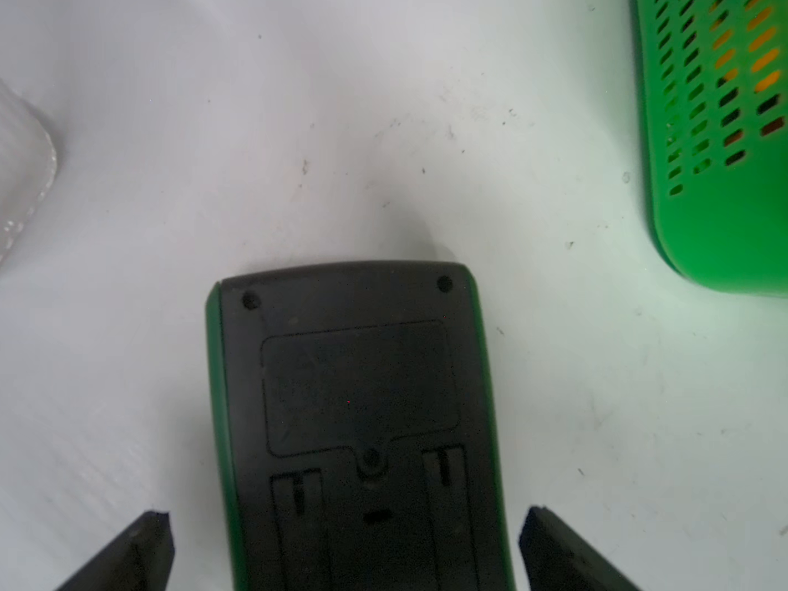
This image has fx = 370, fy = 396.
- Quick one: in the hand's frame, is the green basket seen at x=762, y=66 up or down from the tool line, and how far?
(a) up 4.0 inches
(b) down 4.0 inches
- a
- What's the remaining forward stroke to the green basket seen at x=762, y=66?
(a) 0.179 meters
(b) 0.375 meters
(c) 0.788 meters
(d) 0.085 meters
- d
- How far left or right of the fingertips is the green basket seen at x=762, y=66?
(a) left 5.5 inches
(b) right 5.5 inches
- b
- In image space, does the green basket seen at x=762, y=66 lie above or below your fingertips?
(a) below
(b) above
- b
